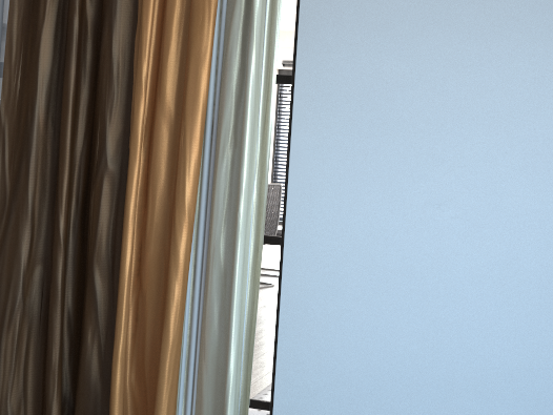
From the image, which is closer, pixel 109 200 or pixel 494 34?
pixel 494 34

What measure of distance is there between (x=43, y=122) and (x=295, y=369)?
3.42 ft

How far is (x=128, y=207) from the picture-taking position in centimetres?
271

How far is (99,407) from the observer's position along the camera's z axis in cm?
281

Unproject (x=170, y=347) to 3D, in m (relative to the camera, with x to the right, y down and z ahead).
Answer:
(-0.30, 0.39, 2.69)

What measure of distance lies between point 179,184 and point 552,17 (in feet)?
3.75

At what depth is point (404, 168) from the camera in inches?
104

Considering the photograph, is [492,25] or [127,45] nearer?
[492,25]

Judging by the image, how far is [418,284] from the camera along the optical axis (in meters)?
2.64

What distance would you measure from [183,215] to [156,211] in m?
0.11

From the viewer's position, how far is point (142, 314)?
9.12 feet

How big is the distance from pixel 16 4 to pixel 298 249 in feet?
3.65

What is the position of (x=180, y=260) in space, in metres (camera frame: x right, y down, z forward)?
(-0.27, 0.15, 2.68)

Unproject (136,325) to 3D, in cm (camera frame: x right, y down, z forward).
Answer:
(-41, 34, 280)

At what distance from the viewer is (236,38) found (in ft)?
8.75

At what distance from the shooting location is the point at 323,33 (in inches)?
105

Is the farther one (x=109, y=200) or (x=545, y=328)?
(x=109, y=200)

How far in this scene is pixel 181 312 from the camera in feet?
8.87

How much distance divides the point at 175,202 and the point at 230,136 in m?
0.25

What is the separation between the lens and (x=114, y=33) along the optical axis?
2752 mm

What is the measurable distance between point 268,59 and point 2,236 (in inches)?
37.1
